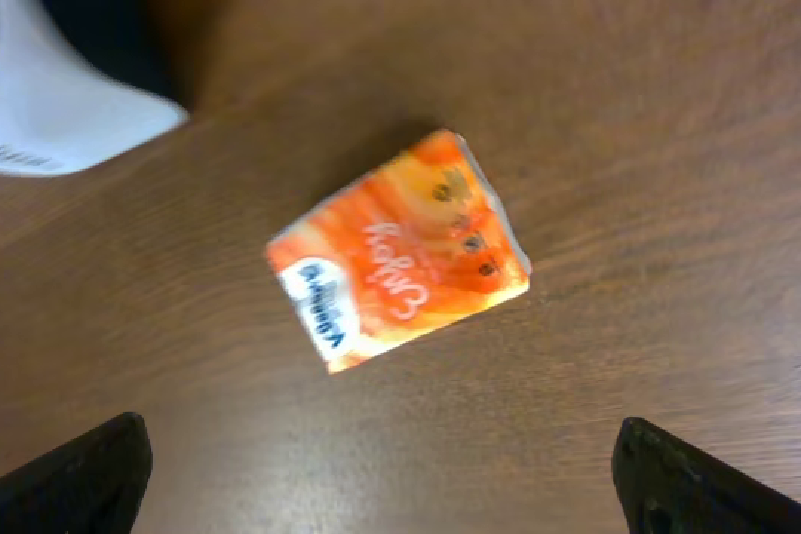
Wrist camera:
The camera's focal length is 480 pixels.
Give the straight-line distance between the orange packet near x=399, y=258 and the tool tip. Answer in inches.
2.6
